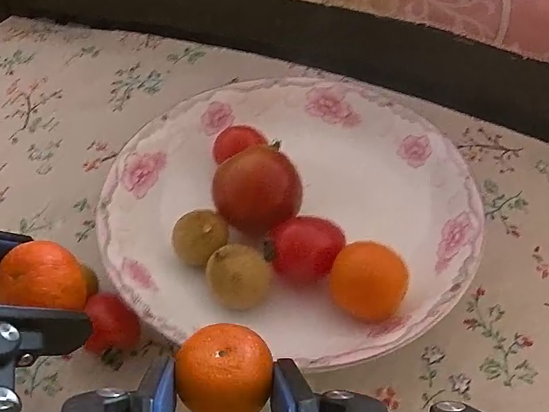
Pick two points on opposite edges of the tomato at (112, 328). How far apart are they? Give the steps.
Actual span ≈ 2.6 cm
Opposite edges: (112, 292), (113, 352)
Span in pixels = √((113 - 112)² + (352 - 292)²) = 60 px
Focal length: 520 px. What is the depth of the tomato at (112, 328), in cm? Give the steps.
Distance from the camera = focal length × actual span / span in pixels = 520 × 2.6 / 60 = 22.5 cm
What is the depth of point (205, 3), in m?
0.356
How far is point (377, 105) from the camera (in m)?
0.274
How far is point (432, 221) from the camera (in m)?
0.237
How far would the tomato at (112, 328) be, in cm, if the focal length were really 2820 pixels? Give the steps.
Distance from the camera = focal length × actual span / span in pixels = 2820 × 2.6 / 60 = 122.2 cm
